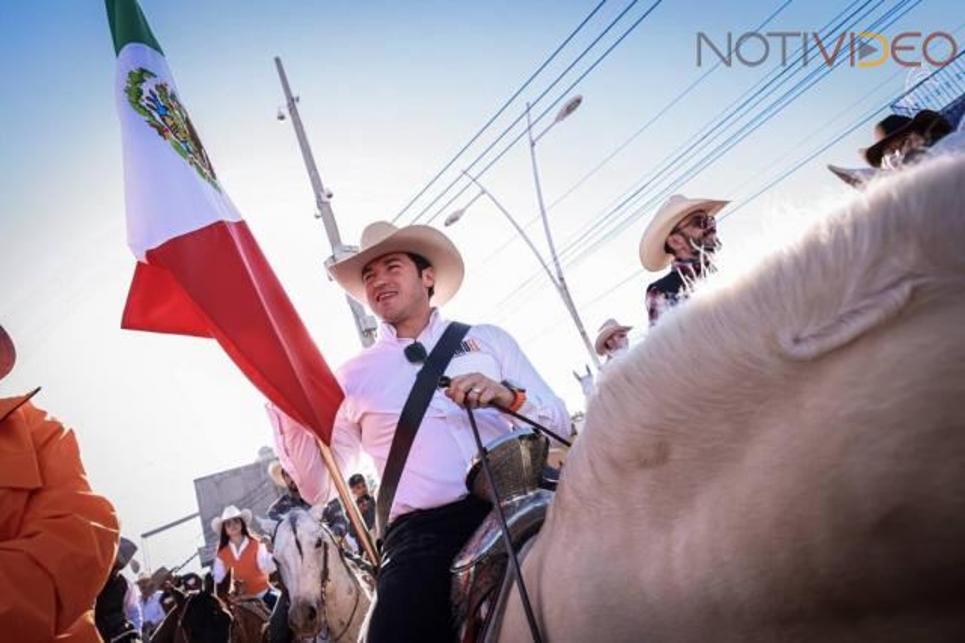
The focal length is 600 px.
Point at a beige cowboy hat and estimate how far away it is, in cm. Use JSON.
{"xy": [401, 243], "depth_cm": 175.9}
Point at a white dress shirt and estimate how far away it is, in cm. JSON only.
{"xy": [441, 420], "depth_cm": 142.5}
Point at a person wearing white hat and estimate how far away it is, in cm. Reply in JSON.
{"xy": [679, 249], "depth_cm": 239.1}
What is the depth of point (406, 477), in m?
1.389
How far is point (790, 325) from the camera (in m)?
0.731
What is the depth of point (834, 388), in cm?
71.3
